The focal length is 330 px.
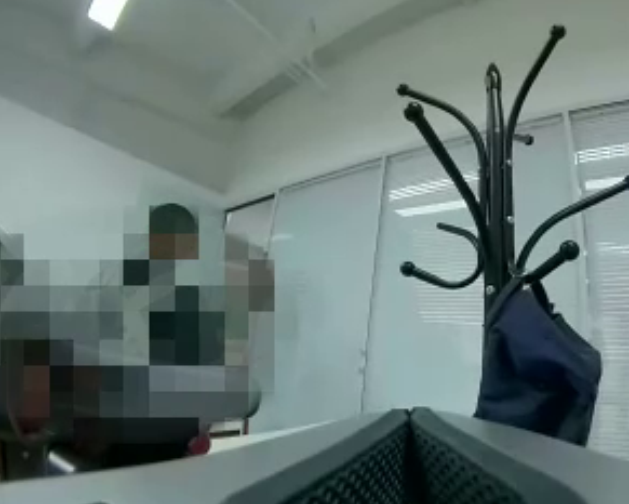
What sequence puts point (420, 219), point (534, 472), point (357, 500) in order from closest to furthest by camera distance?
point (534, 472), point (357, 500), point (420, 219)

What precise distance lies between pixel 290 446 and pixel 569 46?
6.591 ft

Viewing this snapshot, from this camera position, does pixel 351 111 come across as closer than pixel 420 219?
No

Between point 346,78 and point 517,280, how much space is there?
258.8cm

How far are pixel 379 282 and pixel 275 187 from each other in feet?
4.619

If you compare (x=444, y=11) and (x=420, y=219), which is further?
(x=444, y=11)

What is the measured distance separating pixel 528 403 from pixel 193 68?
344.9 centimetres

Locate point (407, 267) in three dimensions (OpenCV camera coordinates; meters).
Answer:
(0.122, 0.020, 0.422)

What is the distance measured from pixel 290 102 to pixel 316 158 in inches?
36.35

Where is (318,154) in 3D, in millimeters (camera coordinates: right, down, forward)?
(15, -726, 2442)

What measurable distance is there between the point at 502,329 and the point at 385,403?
55.85 inches

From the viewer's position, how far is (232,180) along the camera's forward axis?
11.154 feet

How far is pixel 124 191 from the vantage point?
2.820 m

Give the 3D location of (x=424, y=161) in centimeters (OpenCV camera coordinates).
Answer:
(58.6, -50.9, 169.1)

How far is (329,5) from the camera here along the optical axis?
203.1 cm

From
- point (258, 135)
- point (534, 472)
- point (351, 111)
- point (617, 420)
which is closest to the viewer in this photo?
point (534, 472)

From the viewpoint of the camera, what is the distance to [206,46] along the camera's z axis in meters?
2.586

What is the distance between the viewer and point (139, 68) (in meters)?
2.801

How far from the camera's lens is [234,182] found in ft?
10.994

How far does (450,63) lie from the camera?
173.6 cm

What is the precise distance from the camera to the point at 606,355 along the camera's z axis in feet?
2.823

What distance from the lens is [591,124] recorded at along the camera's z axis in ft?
3.452
